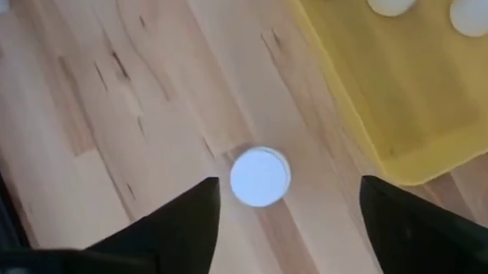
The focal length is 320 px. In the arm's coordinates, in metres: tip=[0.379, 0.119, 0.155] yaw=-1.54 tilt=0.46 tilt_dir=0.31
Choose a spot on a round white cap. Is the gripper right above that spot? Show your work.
Round white cap: pixel (260, 168)
Spot straight below the gripper: (303, 176)
Error right in the image ≈ -0.026 m
Error up in the image ≈ 0.007 m
Image right, in the arm's axes = (cos(yaw), sin(yaw)) = (cos(-1.54), sin(-1.54)) = (0.031, -1.000)
Image up, in the arm's axes = (-sin(yaw), cos(yaw)) = (1.000, 0.031)
Move = error right · image right + error up · image up = -0.026 · (0.031, -1.000) + 0.007 · (1.000, 0.031) = (0.006, 0.026) m
Target = tip + move = (0.379, 0.119) + (0.006, 0.026) = (0.385, 0.145) m
Distance to move = √(0.006² + 0.026²) = 0.027 m
Lined up (within 0.02 m)? 0.027 ≥ 0.02, so no
